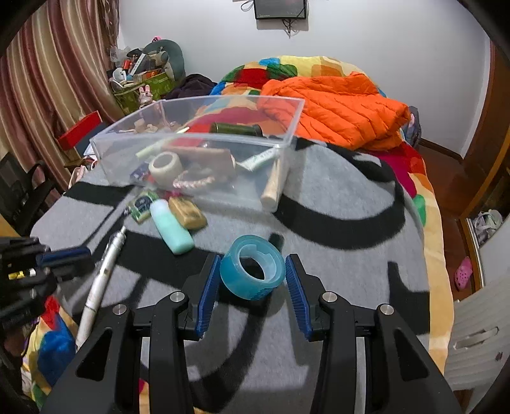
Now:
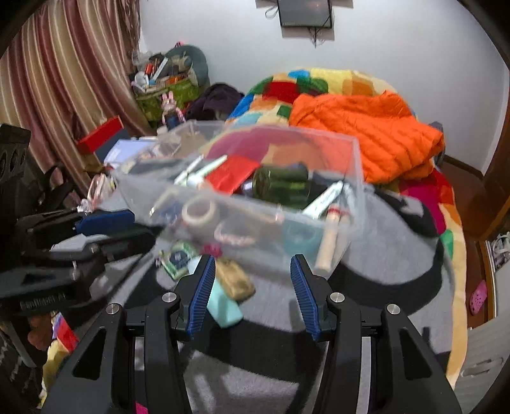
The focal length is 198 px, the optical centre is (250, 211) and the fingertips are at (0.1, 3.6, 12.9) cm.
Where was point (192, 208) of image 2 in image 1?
[157, 162]
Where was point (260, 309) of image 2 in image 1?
[211, 239]
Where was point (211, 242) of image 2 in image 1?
[172, 189]
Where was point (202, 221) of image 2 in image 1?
[164, 169]
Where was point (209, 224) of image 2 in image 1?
[171, 173]
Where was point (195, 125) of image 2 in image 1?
[164, 103]
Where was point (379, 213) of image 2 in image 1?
[329, 160]
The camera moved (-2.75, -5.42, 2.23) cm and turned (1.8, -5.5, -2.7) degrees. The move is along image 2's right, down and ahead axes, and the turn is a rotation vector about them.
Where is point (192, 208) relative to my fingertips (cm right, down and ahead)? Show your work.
In image 1: (157, 162)
Lens distortion: too large to triangulate
Depth ≈ 16.2 cm
Right of the camera ≈ -5.0 cm
Down from the camera ≈ -0.2 cm
From the fingertips = (right, down, depth) - fingertips = (-5.0, -0.2, 16.2) - (0.1, 3.6, 12.9) = (-5.1, -3.8, 3.3) cm
Between the fingers? no
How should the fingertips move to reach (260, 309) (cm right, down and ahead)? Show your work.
In image 1: (211, 239)
Lens distortion: too large to triangulate
Depth ≈ 15.1 cm
Right of the camera ≈ 0.8 cm
Down from the camera ≈ 8.3 cm
From the fingertips = (right, down, depth) - fingertips = (0.8, 8.3, 15.1) - (0.1, 3.6, 12.9) = (0.7, 4.7, 2.2) cm
Between the fingers? no
